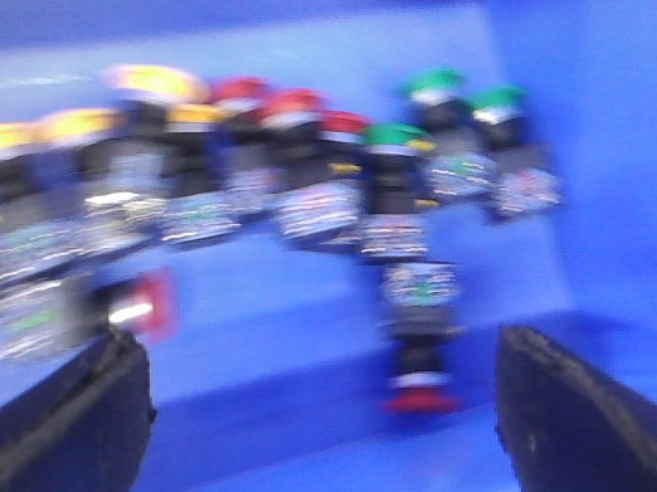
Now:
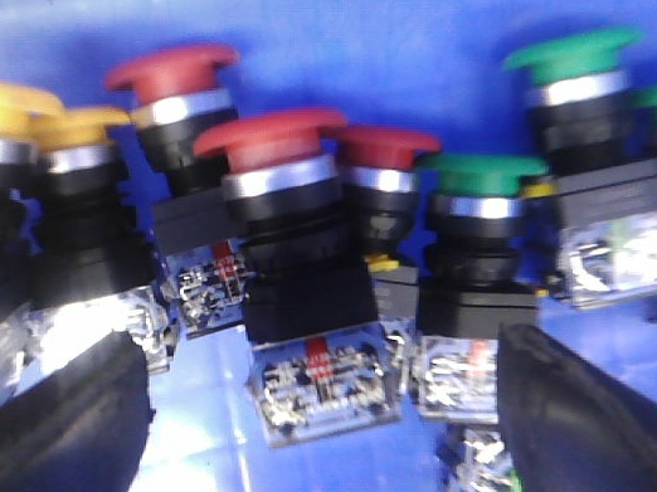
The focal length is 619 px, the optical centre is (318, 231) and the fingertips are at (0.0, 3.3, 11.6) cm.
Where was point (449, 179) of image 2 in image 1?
[374, 136]
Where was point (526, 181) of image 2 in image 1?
[411, 139]
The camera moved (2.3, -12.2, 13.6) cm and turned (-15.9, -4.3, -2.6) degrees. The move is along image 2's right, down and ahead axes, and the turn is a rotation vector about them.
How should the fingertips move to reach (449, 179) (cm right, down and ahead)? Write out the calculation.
In image 1: (374, 136)
Lens distortion: small
Without the rotation = (374, 136) rotated by (15.9, 4.3, 2.6) degrees = (437, -51)
Shift in y = -51 − 179 = -230 px
Pixels from centre = -51 − 231 = -282 px
Depth = (focal length × move down − pixels from centre × move ahead) ÷ shift = (619 × (-12.2) − (-282) × 13.6) ÷ (-230) = (-7551.8 − (-3835.2)) ÷ (-230) = -3716.6 ÷ (-230) = 16.2 cm
Right of the camera = (x − centre x) × depth ÷ focal length = (449 − 318) × 16.2 ÷ 619 = 3.4 cm
Down from the camera = (y − centre y) × depth ÷ focal length = (179 − 231) × 16.2 ÷ 619 = -1.4 cm
From the fingertips = (right, down, depth) − fingertips = (3.4, -1.4, 16.2) − (0.0, 3.3, 11.6) = (3.4, -4.7, 4.6) cm
Is that point where the fingertips would close? no
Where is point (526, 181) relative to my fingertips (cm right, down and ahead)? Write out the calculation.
In image 1: (411, 139)
Lens distortion: small
Without the rotation = (411, 139) rotated by (15.9, 4.3, 2.6) degrees = (478, -46)
Shift in y = -46 − 181 = -227 px
Pixels from centre = -46 − 231 = -277 px
Depth = (focal length × move down − pixels from centre × move ahead) ÷ shift = (619 × (-12.2) − (-277) × 13.6) ÷ (-227) = (-7551.8 − (-3767.2)) ÷ (-227) = -3784.6 ÷ (-227) = 16.7 cm
Right of the camera = (x − centre x) × depth ÷ focal length = (526 − 318) × 16.7 ÷ 619 = 5.6 cm
Down from the camera = (y − centre y) × depth ÷ focal length = (181 − 231) × 16.7 ÷ 619 = -1.3 cm
From the fingertips = (right, down, depth) − fingertips = (5.6, -1.3, 16.7) − (0.0, 3.3, 11.6) = (5.6, -4.6, 5.1) cm
Is that point where the fingertips would close? no
